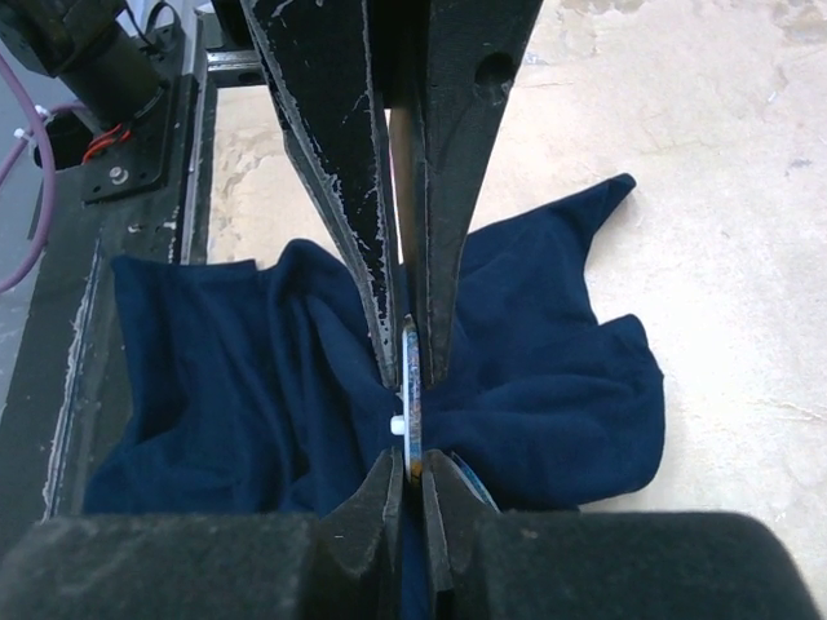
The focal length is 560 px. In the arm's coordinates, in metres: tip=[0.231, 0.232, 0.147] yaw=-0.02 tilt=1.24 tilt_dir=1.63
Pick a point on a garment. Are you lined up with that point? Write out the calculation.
Garment: pixel (257, 435)
Going straight down, the gripper lands at: (480, 527)
Offset right in the picture ≈ -0.111 m
Offset up in the picture ≈ 0.047 m
Picture right, in the arm's axes = (cos(yaw), sin(yaw)) = (cos(-0.02), sin(-0.02)) = (1.000, -0.020)
Picture up, in the arm's axes = (-sin(yaw), cos(yaw)) = (0.020, 1.000)
Move = offset right * picture right + offset up * picture up = -0.111 * (1.000, -0.020) + 0.047 * (0.020, 1.000) = (-0.110, 0.049) m
Target = tip + move = (0.231, 0.232) + (-0.110, 0.049) = (0.121, 0.281) m
Length of the move = sqrt((-0.110)^2 + 0.049^2) = 0.120 m
Lined up (within 0.02 m)? 0.120 >= 0.02, so no
